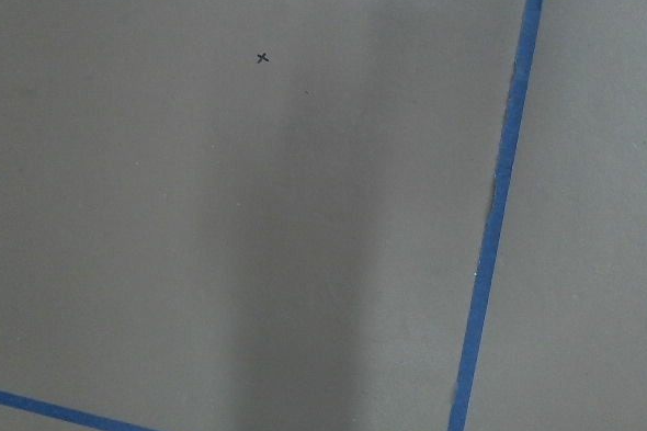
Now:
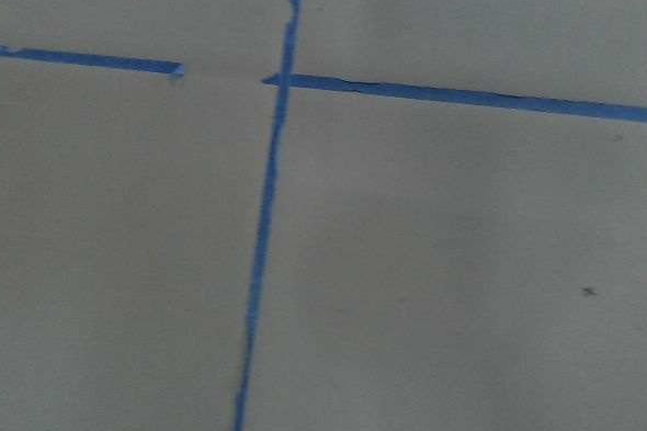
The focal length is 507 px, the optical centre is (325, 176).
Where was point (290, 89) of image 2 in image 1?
out of view
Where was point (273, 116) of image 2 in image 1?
out of view
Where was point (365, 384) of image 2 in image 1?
[49, 168]
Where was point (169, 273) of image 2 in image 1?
out of view
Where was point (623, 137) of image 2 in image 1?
out of view
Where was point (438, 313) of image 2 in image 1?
[119, 90]
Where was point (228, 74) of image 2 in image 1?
out of view
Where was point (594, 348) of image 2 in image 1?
[266, 119]
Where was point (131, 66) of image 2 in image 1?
out of view
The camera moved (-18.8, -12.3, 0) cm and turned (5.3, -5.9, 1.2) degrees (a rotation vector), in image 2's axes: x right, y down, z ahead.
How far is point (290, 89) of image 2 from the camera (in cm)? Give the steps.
Match in image 1: out of view, so can't triangulate
Depth by eye: about 40.2 cm
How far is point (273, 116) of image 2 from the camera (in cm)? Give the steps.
Match in image 1: out of view, so can't triangulate
Depth by eye: about 40.5 cm
